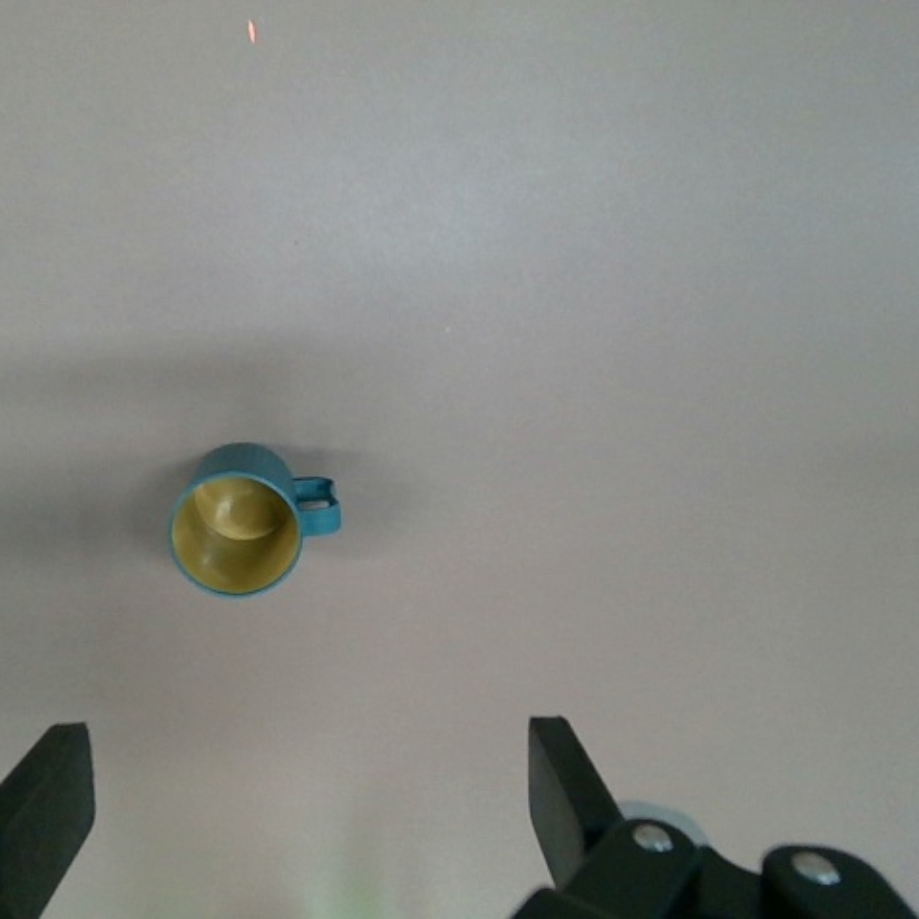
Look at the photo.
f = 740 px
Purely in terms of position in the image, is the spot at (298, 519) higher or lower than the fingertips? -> The spot at (298, 519) is higher in the image.
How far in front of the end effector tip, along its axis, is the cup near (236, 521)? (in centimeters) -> 37.5 centimeters in the pointing direction.
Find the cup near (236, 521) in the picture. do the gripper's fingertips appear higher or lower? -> In the picture, the gripper's fingertips appear lower than the cup near (236, 521).
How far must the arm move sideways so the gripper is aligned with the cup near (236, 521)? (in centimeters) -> I'd say 7.6 centimeters to the left.
